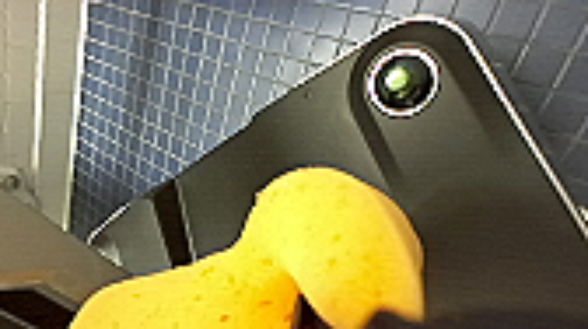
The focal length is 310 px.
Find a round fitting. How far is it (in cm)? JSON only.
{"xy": [404, 71], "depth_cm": 23.4}
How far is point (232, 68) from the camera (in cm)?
67.1
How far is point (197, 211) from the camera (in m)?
0.445
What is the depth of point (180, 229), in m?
0.450
